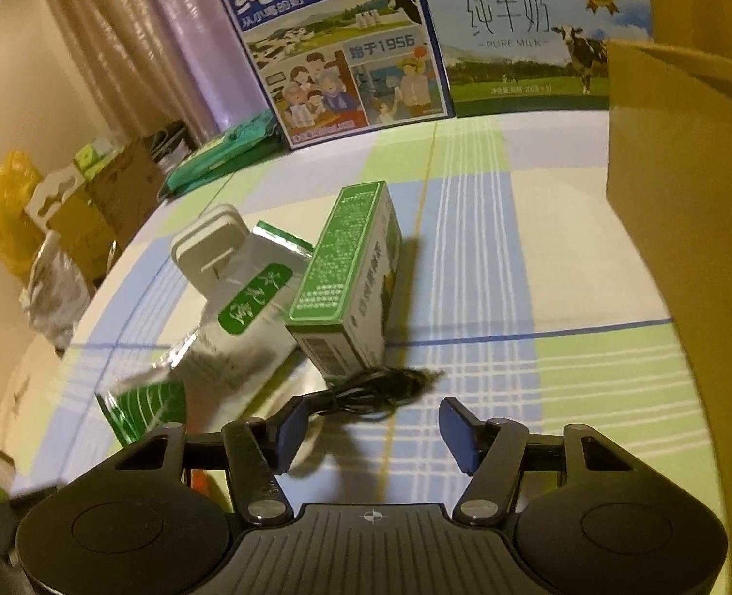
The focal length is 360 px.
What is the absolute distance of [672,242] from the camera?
0.460ft

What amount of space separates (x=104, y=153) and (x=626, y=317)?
58.35 inches

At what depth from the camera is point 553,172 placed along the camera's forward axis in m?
0.271

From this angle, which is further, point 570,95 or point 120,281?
point 120,281

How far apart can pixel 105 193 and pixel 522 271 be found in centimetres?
114.9

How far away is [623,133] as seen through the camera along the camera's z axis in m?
0.169

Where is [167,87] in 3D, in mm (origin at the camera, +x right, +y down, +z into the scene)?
(-835, -900, 1177)

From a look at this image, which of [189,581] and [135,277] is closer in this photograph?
[189,581]

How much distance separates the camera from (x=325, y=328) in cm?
15.7

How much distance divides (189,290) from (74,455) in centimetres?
19.3

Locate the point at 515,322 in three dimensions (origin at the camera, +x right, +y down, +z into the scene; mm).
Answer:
(83, 13, 190)

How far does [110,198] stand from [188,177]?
0.671m

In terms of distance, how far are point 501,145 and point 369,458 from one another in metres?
0.309

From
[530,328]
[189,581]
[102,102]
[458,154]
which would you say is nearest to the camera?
[189,581]

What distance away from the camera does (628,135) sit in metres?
0.164

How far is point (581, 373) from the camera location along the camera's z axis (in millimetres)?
156

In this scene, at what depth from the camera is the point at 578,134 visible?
11.97 inches

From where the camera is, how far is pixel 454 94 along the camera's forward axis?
1.211 feet

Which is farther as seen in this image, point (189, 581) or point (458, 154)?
point (458, 154)

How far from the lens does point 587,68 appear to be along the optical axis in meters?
0.297

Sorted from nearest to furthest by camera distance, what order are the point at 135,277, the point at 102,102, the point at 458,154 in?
the point at 458,154 → the point at 135,277 → the point at 102,102

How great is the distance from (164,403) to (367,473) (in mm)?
116

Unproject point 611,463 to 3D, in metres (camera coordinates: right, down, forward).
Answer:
(0.055, 0.036, 0.061)
